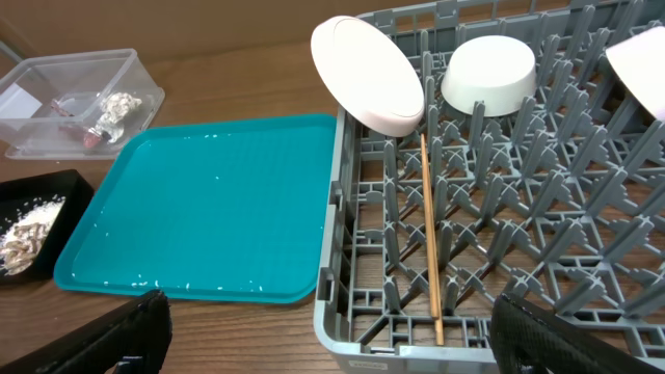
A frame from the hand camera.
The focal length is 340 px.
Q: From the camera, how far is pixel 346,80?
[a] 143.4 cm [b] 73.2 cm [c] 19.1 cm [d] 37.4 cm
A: d
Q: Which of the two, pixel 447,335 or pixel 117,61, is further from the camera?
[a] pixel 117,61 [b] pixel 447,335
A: a
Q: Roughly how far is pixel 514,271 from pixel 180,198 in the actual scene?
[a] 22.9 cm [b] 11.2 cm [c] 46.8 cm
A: c
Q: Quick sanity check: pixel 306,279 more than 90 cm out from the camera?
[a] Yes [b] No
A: b
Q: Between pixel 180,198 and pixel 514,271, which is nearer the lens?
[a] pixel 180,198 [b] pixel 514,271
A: b
